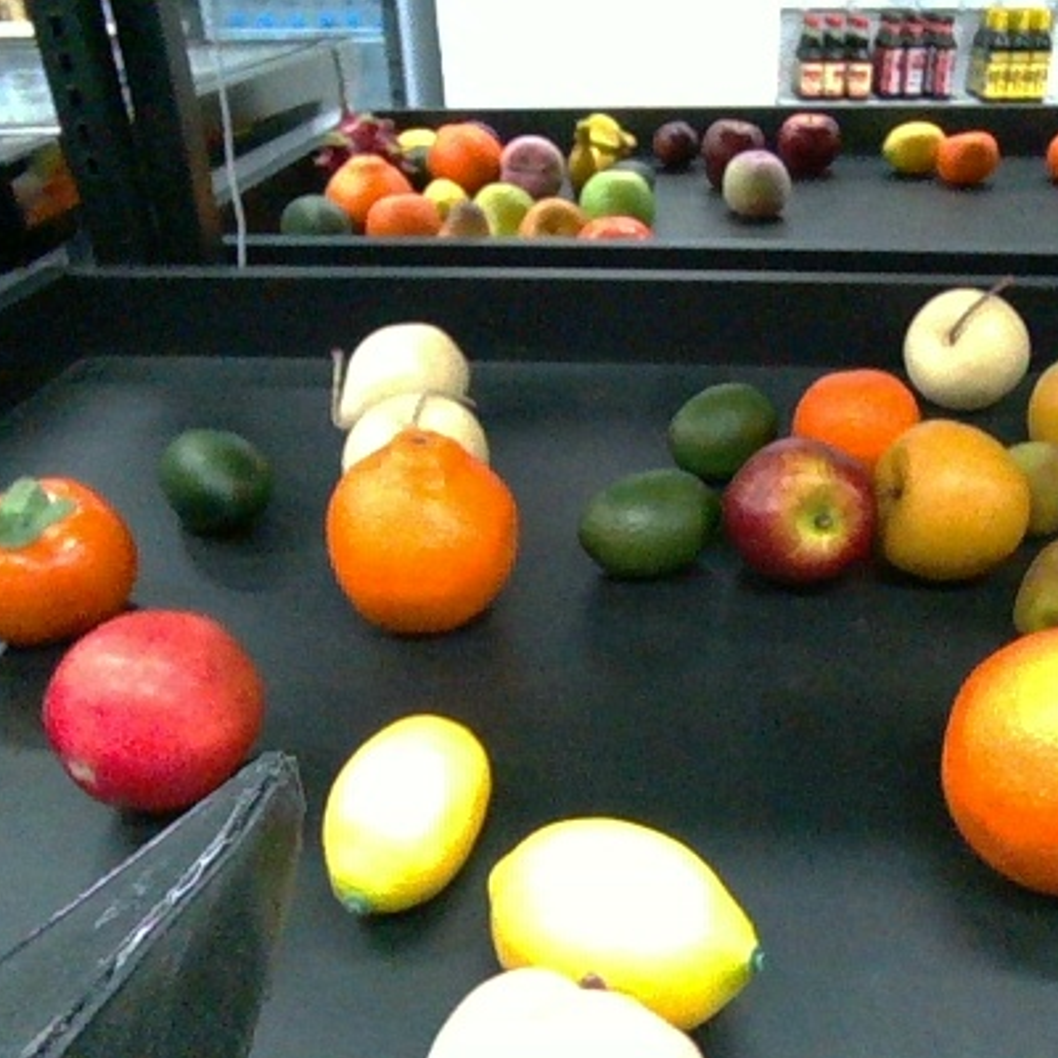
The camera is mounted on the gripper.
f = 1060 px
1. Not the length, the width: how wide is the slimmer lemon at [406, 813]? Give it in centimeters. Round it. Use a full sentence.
Side to side, the width of the slimmer lemon at [406, 813] is about 6 centimeters.
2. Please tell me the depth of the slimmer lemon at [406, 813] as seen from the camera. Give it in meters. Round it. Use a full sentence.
The slimmer lemon at [406, 813] appears at a camera distance of 0.39 meters.
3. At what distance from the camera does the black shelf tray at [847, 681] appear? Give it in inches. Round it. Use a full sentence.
Measured from the camera, the black shelf tray at [847, 681] is 21 inches away.
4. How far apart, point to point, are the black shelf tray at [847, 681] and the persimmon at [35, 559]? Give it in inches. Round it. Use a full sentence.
As the crow flies, the black shelf tray at [847, 681] to the persimmon at [35, 559] is 16 inches.
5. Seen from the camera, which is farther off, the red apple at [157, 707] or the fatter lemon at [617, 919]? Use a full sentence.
Of the red apple at [157, 707] and the fatter lemon at [617, 919], the one with the larger depth is the red apple.
